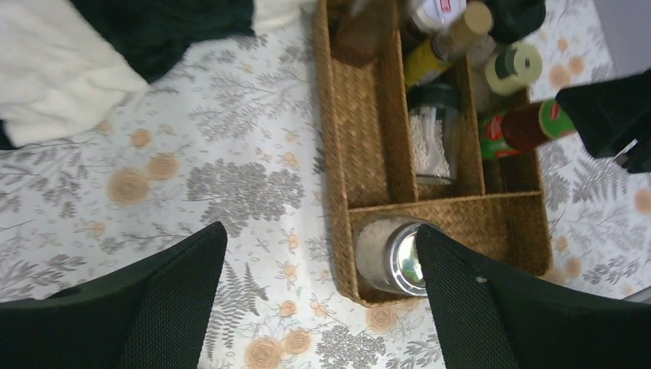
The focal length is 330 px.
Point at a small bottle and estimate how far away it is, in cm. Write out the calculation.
Pixel: (536, 123)
Edge pixels: (517, 107), (531, 150)
Span in the image = √((531 − 517)² + (150 − 107)²) = 45 px
Real span ≈ 4.8 cm
Distance = focal length × real span / span in the image = 330 × 4.8 / 45 = 35.2 cm
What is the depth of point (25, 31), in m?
0.252
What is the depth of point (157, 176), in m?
0.360
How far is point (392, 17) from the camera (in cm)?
33.6
